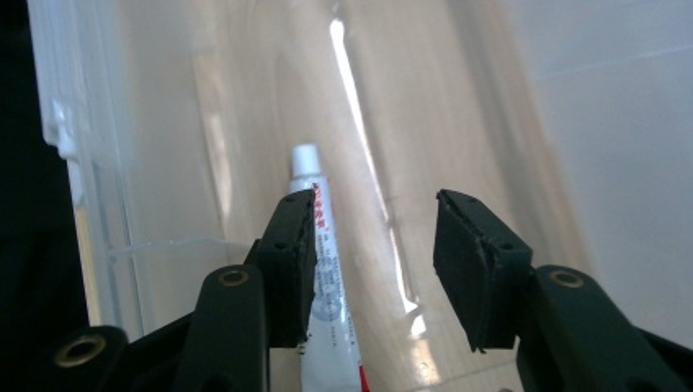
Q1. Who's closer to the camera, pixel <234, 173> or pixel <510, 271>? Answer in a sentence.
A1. Pixel <510, 271> is closer.

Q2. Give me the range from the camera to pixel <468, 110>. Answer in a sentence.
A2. The depth is 215mm.

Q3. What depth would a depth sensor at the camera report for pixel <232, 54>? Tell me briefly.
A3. Close to 210mm.

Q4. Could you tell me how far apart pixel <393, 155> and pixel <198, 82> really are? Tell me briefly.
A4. Around 121mm.

